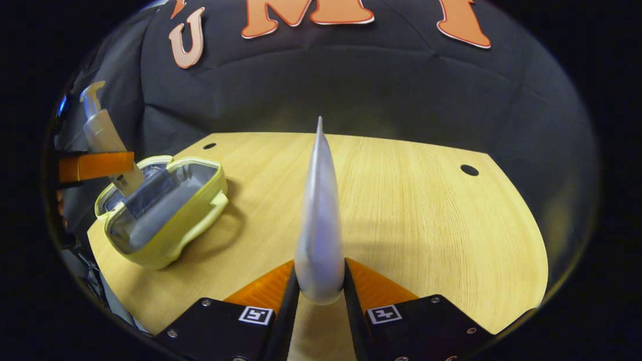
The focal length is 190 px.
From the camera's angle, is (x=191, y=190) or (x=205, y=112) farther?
(x=205, y=112)

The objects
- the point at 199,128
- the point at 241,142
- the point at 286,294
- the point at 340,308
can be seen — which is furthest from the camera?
the point at 199,128

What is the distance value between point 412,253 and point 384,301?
20.1 cm

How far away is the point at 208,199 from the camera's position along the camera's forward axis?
0.953 ft

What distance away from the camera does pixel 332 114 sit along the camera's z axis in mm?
537

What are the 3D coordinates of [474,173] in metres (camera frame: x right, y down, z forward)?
(0.403, -0.020, 0.370)

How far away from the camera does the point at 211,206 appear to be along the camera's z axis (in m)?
0.30

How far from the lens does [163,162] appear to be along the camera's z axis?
415 millimetres

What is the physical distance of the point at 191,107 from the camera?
0.62 metres

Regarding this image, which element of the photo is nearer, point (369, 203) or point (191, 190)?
point (369, 203)

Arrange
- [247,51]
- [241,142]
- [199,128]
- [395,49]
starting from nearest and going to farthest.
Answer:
[395,49], [247,51], [241,142], [199,128]

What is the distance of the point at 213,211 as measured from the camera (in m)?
0.29

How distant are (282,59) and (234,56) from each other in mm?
176

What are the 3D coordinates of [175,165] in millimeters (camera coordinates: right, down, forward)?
(-373, -44, 375)

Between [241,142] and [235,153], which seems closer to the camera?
[235,153]

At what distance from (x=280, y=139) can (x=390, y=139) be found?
35.5 cm

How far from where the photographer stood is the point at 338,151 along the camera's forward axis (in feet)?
1.64

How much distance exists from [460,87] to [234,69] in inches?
26.73

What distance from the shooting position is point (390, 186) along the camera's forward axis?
0.36 metres

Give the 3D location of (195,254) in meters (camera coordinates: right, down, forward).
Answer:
(-0.215, 0.145, 0.245)

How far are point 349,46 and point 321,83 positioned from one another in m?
0.15

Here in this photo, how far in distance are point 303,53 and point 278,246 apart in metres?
0.52

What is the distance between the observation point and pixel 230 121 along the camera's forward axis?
65.1 centimetres
